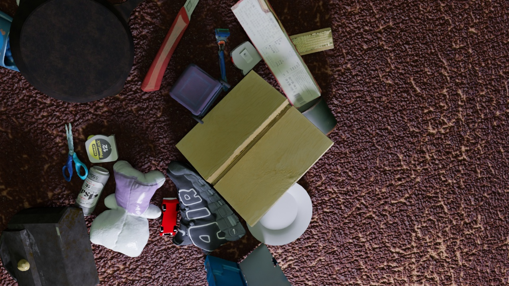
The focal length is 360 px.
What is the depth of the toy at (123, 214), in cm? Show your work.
Opposite edges: (156, 170), (124, 254)
Actual size ≈ 20.2 cm
Apparent size = √((156 - 124)² + (254 - 170)²) = 90 px
Depth = focal length × actual size / apparent size = 360 × 20.2 / 90 = 80.8 cm
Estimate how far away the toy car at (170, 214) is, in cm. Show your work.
Opposite edges: (170, 197), (167, 235)
Actual size ≈ 8.9 cm
Apparent size = √((170 - 167)² + (235 - 197)²) = 38 px
Depth = focal length × actual size / apparent size = 360 × 8.9 / 38 = 84.3 cm
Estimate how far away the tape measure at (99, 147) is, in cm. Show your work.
Opposite edges: (85, 148), (116, 148)
Actual size ≈ 7.0 cm
Apparent size = 116 - 85 = 31 px
Depth = focal length × actual size / apparent size = 360 × 7.0 / 31 = 81.3 cm
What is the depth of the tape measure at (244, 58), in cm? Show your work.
Opposite edges: (236, 47), (254, 67)
Actual size ≈ 6.2 cm
Apparent size = √((254 - 236)² + (67 - 47)²) = 27 px
Depth = focal length × actual size / apparent size = 360 × 6.2 / 27 = 82.7 cm
